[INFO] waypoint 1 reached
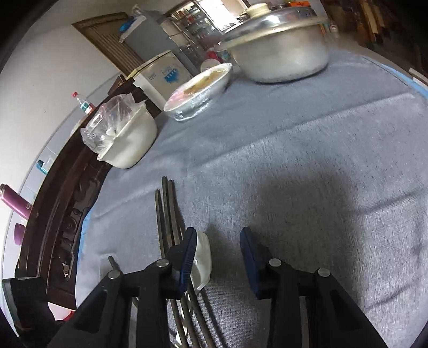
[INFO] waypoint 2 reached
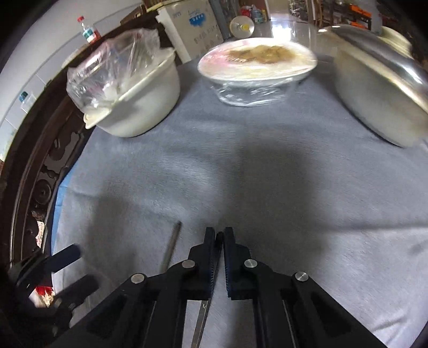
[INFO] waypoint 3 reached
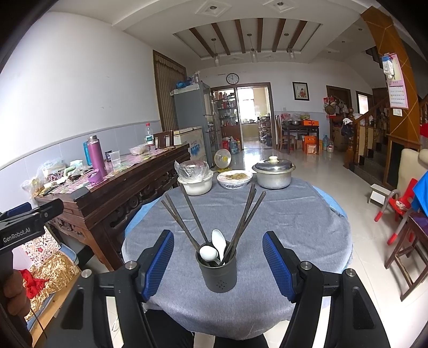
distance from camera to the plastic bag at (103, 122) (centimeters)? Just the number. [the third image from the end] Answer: 26.1
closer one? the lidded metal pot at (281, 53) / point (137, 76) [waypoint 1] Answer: lidded metal pot at (281, 53)
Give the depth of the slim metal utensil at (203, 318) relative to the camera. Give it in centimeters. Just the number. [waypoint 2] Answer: 11.0
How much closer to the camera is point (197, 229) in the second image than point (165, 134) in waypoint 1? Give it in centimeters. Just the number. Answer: 15.9
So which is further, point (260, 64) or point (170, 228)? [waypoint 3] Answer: point (260, 64)
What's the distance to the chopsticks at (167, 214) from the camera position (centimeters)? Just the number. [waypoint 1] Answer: 16.7
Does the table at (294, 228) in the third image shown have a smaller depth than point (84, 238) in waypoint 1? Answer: No
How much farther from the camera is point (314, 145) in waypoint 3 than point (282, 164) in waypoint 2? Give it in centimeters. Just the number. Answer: 348.3
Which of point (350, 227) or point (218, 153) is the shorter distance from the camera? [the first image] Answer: point (350, 227)
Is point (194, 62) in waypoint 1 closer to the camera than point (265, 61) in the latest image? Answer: Yes
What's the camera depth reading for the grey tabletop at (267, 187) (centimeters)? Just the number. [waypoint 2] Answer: 14.0
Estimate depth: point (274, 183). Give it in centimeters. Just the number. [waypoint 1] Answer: 12.1
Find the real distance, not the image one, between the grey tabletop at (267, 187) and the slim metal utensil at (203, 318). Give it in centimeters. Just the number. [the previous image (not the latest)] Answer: 13.0
